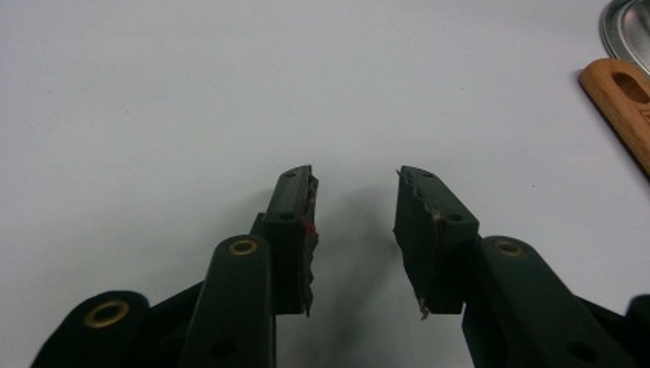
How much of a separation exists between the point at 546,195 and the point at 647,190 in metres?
0.041

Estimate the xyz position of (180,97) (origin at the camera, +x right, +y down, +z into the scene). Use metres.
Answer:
(-0.063, -0.038, 0.145)

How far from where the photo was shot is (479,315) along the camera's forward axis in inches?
2.57

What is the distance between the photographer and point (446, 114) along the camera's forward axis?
0.478ft

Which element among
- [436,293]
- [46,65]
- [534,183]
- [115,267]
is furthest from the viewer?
[46,65]

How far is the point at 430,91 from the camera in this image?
0.152 meters

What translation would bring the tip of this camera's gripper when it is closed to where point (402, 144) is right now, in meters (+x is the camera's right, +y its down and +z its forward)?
(0.022, -0.018, 0.024)

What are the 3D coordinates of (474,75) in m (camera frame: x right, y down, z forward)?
(0.071, -0.052, 0.159)

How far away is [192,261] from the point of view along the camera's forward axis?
0.356 ft

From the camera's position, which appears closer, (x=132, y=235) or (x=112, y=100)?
(x=132, y=235)

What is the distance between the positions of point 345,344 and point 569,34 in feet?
0.643

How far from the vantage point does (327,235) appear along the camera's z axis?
11.5 centimetres

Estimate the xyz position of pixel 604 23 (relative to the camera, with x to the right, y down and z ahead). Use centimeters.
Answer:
(15.2, -8.8, 18.0)

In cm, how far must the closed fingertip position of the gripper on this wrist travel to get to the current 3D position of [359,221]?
1.3

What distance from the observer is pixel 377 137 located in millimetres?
138

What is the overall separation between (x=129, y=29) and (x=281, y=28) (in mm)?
77

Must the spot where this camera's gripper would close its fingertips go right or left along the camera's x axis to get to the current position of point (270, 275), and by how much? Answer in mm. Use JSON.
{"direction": "left", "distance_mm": 20}

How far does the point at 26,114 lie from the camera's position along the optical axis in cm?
13.7

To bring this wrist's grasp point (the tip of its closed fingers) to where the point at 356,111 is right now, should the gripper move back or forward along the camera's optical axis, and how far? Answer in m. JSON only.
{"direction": "forward", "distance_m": 0.033}

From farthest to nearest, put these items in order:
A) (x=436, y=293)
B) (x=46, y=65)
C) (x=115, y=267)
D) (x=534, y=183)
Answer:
(x=46, y=65) > (x=534, y=183) > (x=115, y=267) > (x=436, y=293)

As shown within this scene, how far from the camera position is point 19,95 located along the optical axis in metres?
0.142

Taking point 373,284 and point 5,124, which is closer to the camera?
point 373,284

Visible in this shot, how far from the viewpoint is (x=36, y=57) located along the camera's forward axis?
0.155 meters

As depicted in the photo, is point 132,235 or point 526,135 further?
point 526,135

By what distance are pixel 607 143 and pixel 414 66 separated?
3.50 inches

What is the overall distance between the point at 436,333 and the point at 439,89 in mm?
105

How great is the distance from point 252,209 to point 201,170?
0.026 meters
